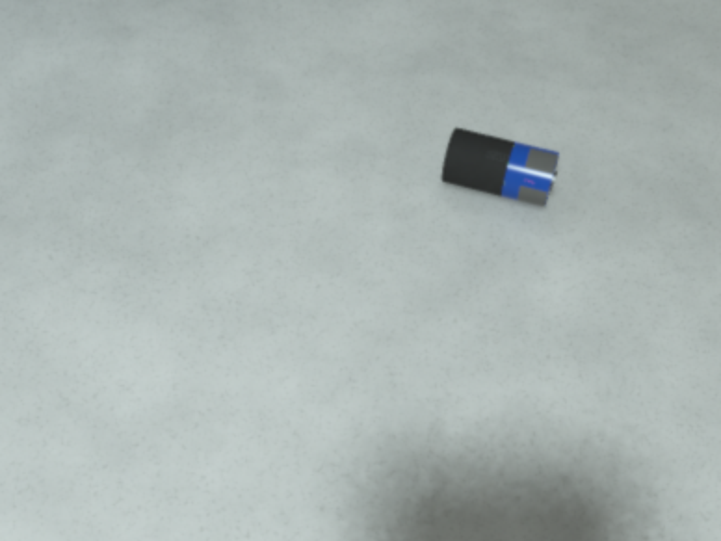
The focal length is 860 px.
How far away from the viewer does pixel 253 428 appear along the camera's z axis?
12.63 inches

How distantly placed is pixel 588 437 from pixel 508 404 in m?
0.033

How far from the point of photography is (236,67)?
1.540ft

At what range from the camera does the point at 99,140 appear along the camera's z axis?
0.427 m

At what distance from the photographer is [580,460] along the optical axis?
0.314 m

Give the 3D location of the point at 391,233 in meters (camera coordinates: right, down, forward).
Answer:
(0.014, -0.017, 0.390)

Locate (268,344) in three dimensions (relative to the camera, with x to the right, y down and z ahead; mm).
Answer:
(-37, 30, 347)

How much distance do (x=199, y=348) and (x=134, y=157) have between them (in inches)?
4.74

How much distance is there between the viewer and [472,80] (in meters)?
0.469

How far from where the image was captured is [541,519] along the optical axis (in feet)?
0.976

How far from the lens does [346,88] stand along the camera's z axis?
1.511 feet

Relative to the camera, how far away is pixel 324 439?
318 millimetres
